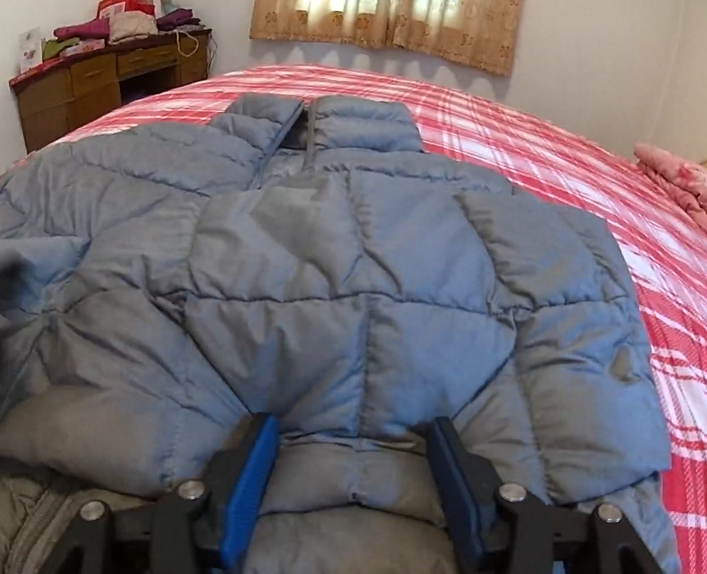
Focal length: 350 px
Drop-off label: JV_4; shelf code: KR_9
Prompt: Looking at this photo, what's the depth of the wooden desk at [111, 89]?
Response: Maybe 122.1 cm.

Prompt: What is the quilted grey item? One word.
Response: Jacket

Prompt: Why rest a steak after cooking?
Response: To keep it juicy

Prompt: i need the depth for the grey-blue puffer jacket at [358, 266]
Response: The camera is 13.3 cm from the grey-blue puffer jacket at [358, 266].

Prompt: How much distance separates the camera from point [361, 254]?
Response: 13.9 cm, roughly.

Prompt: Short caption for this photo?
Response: Gripper over clothing on a bed

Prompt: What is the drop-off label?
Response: JV_4

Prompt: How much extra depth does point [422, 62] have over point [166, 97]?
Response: Around 114.1 cm deeper.

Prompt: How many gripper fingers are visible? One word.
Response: Two

